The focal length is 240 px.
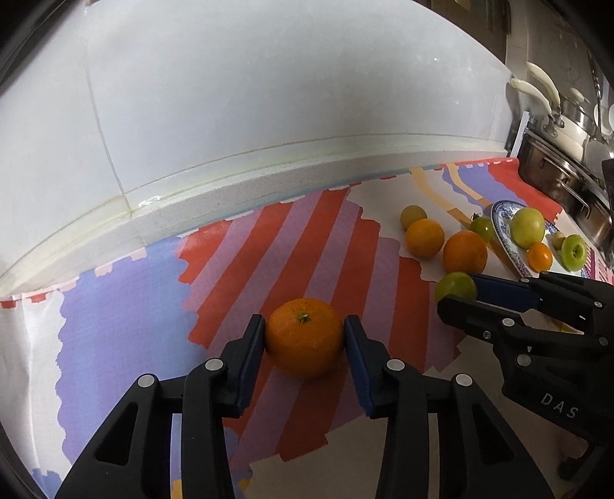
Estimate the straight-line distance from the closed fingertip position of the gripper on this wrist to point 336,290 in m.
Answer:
0.04

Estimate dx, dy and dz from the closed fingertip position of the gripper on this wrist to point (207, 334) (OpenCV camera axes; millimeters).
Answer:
(-62, 13, 8)

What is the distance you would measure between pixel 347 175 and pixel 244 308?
168 millimetres

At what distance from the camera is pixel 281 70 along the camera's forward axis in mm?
145

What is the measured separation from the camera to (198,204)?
183mm

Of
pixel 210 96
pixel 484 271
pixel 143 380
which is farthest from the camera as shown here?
pixel 484 271

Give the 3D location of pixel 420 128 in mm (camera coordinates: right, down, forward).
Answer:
(150, -172, 246)

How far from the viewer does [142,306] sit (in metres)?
0.15

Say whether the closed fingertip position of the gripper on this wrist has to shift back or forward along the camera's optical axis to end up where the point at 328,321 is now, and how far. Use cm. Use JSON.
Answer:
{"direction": "back", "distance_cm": 2.3}

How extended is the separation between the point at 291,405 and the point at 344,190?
20.1cm

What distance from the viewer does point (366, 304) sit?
0.508ft

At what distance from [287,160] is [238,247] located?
92 mm

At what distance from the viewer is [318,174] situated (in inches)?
8.55

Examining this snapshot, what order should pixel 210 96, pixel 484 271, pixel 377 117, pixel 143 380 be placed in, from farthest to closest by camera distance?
pixel 377 117, pixel 484 271, pixel 210 96, pixel 143 380

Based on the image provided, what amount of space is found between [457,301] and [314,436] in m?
0.11

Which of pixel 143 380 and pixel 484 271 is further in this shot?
pixel 484 271

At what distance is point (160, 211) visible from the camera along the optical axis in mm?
169

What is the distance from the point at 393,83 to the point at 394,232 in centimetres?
16.5

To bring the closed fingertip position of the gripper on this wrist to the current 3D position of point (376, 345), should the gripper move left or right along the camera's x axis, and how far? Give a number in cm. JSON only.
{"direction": "right", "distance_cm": 3.0}

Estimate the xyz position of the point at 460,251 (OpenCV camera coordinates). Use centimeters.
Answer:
(11.6, -0.7, 14.7)

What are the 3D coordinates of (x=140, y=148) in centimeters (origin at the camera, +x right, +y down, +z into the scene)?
(-12.9, -8.9, 13.7)

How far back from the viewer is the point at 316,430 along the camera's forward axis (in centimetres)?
10.1

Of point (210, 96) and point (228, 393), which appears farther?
point (210, 96)

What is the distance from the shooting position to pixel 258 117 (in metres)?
0.17

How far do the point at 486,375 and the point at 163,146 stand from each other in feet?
0.96

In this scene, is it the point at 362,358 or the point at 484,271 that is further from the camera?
the point at 484,271

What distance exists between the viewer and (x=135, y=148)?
13.5cm
